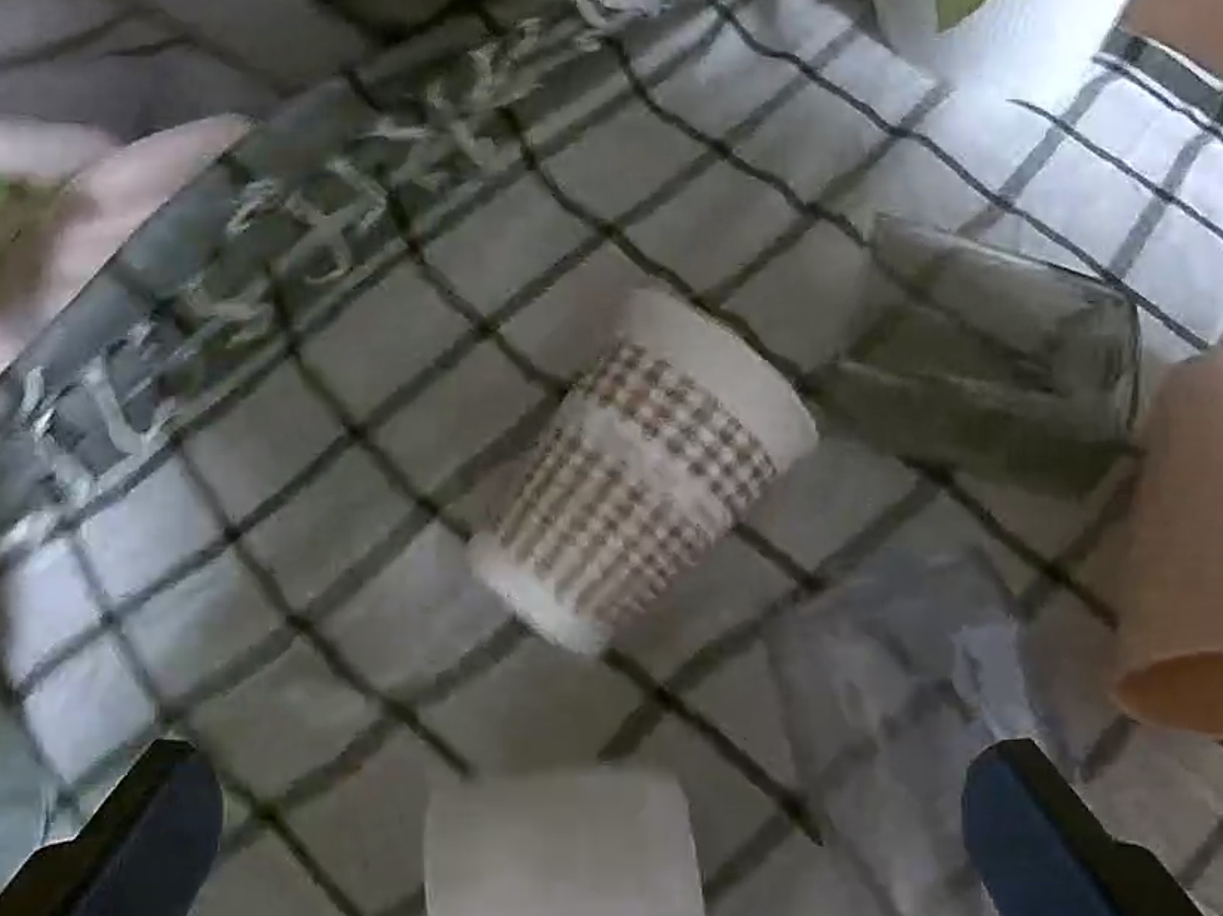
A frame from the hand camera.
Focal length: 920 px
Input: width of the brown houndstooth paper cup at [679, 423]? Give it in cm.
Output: ~5.7 cm
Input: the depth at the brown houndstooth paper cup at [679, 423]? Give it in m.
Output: ~0.245 m
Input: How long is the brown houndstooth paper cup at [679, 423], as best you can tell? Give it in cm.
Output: ~9.6 cm
